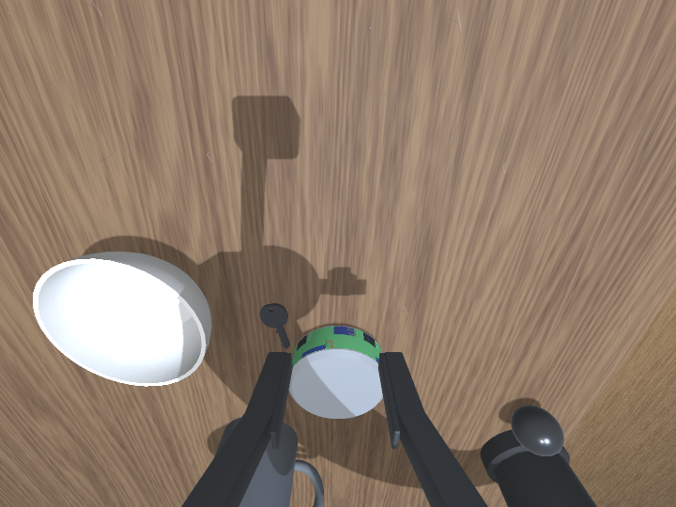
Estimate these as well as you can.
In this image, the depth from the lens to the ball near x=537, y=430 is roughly 25 centimeters.
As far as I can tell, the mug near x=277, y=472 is 26 centimeters from the camera.
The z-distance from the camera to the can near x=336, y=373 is 21 centimeters.
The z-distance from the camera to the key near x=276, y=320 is 23 centimeters.
